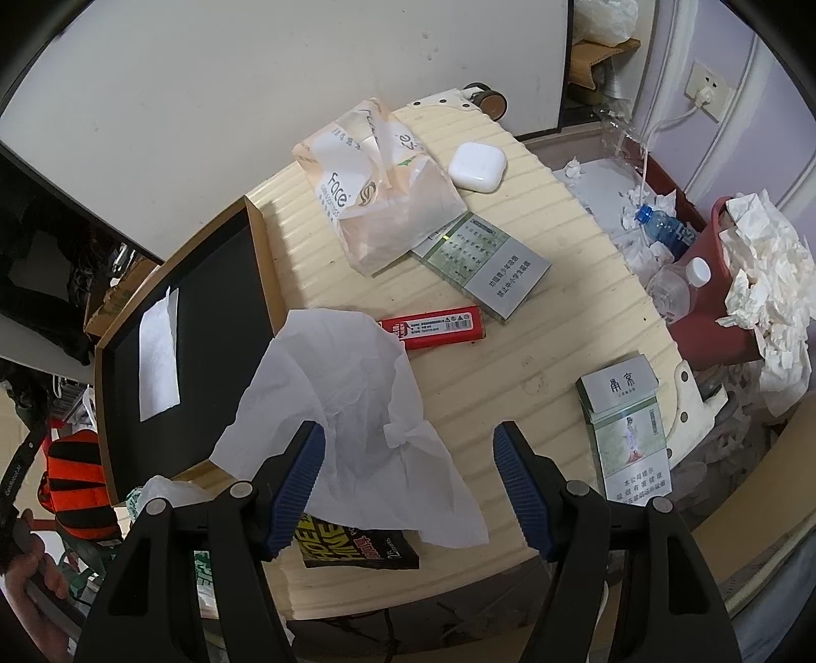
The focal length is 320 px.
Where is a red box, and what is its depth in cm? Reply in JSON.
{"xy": [454, 325], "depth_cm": 18.9}
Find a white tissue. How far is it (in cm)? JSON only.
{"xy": [332, 369], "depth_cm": 16.5}
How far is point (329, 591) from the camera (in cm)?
17.1
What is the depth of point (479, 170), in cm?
21.0
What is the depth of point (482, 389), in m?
0.187
